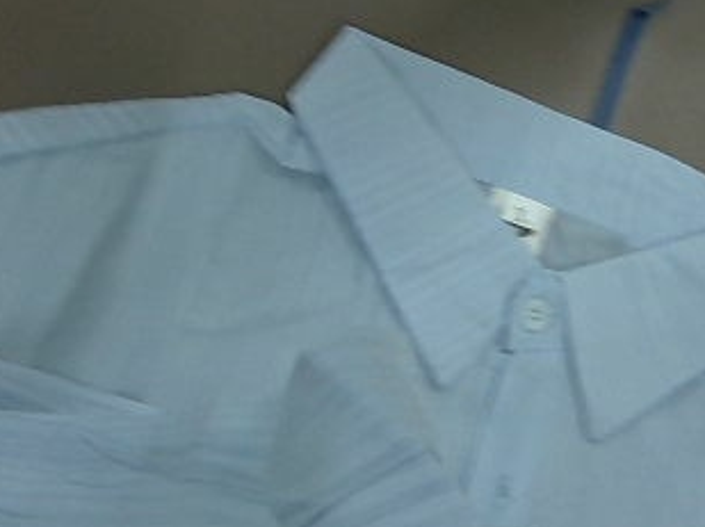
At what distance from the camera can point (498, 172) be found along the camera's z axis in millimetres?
407

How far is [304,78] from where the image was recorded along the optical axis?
15.44 inches

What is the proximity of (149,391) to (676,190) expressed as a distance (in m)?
0.224

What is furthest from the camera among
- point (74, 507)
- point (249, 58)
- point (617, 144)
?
point (617, 144)

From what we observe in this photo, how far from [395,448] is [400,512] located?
0.040ft

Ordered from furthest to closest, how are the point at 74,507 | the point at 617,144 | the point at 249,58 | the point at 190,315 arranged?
the point at 617,144 > the point at 249,58 > the point at 190,315 > the point at 74,507

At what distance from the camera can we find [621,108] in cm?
43.1

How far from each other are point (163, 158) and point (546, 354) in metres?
0.158

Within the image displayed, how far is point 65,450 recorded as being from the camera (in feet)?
1.124

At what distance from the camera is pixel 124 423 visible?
13.76 inches

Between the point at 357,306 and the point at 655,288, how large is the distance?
123mm

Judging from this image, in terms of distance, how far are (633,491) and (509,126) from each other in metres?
0.147

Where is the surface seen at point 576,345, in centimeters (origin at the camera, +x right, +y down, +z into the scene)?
(8.5, 3.1, 40.1)

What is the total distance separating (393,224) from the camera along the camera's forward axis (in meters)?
0.388

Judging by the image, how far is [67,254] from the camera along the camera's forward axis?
35.6cm

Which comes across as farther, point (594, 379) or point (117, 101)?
point (594, 379)

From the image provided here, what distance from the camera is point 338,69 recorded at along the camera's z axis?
39.1 centimetres

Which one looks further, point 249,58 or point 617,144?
point 617,144

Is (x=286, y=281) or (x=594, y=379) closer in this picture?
(x=286, y=281)

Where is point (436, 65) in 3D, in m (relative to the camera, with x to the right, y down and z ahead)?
(0.033, -0.077, 0.409)

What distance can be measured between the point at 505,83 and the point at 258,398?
15.8 cm

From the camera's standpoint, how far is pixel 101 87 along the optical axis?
0.370 m

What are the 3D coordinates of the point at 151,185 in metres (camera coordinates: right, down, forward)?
(-0.069, -0.027, 0.368)
